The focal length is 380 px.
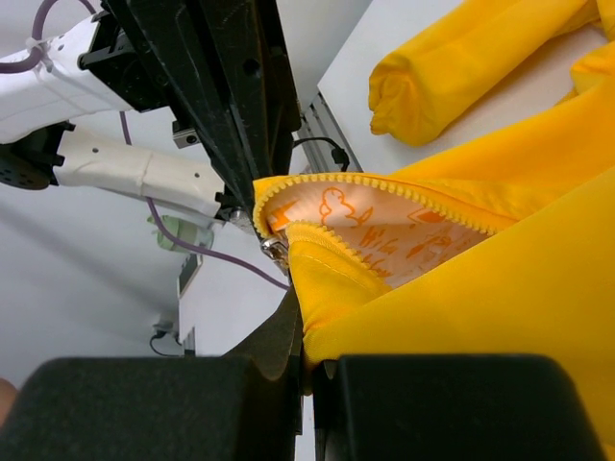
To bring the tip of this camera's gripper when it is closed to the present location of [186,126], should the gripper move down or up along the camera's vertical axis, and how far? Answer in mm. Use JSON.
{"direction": "up", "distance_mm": 86}

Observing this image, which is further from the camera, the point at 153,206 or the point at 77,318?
the point at 77,318

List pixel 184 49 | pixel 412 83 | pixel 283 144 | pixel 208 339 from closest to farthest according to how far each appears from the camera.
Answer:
pixel 184 49, pixel 283 144, pixel 412 83, pixel 208 339

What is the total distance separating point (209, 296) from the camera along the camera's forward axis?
89.7 centimetres

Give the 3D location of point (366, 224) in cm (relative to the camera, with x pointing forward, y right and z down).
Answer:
(15.8, 2.2, -0.5)

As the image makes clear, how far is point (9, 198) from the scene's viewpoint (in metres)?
0.873

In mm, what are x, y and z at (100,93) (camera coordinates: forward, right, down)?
(301, -172, -114)

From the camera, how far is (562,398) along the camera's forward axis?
0.032 metres

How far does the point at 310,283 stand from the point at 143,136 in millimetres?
836

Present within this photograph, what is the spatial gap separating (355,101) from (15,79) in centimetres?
44.4

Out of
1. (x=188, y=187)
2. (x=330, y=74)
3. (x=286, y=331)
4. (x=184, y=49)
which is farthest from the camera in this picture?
(x=330, y=74)

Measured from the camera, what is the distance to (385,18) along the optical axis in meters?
0.599

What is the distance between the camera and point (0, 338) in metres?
1.149

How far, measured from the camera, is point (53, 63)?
0.302m

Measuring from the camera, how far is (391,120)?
46.6 centimetres

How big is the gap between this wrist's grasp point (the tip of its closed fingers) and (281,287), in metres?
0.492

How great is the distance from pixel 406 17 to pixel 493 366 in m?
0.630

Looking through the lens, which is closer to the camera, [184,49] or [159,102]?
[184,49]

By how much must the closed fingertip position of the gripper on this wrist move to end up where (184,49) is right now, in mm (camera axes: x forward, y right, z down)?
(13, -53, -102)

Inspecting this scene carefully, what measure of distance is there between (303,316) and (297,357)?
28 millimetres

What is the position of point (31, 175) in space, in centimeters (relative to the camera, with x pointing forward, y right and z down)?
(42.4, -32.1, -6.8)

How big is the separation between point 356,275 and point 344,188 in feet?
0.142

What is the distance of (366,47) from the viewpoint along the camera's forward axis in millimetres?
624

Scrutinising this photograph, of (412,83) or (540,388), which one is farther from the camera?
(412,83)

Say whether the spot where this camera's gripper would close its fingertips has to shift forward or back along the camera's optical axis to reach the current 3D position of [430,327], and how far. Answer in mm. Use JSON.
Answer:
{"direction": "back", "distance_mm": 64}

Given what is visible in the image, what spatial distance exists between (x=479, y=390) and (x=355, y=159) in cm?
56.5

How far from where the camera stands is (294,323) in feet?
0.329
